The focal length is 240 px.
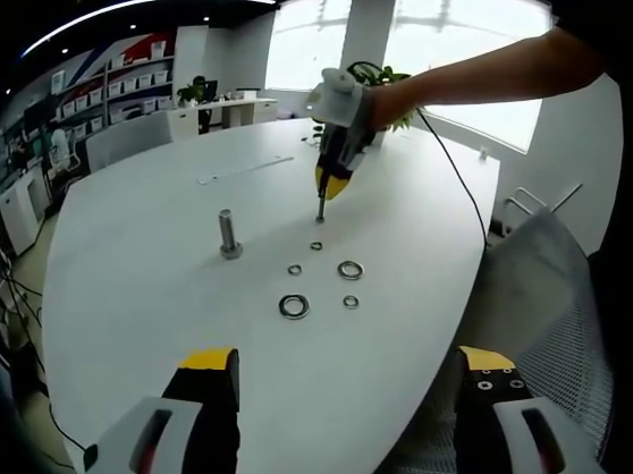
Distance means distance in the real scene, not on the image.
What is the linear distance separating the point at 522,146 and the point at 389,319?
2.449 metres

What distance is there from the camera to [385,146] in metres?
0.961

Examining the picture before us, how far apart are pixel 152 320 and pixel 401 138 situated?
4.389 feet

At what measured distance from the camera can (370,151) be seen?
859mm

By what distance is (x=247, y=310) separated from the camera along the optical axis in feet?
0.832

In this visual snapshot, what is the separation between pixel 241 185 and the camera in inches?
20.36

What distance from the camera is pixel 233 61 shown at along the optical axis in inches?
145.39

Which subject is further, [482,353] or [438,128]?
[438,128]

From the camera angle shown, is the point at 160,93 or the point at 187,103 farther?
the point at 160,93

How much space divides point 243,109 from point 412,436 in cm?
355.4

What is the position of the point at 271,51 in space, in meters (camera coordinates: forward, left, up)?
(3.128, 0.843, 3.137)

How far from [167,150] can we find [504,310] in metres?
1.118

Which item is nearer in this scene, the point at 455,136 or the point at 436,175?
the point at 436,175

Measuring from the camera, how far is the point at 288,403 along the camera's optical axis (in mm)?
172

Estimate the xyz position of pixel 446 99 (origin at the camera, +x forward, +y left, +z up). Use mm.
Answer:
(251, -169, 191)

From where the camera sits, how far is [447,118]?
1949mm

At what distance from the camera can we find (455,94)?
9.38 inches

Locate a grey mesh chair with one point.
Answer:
(542,299)
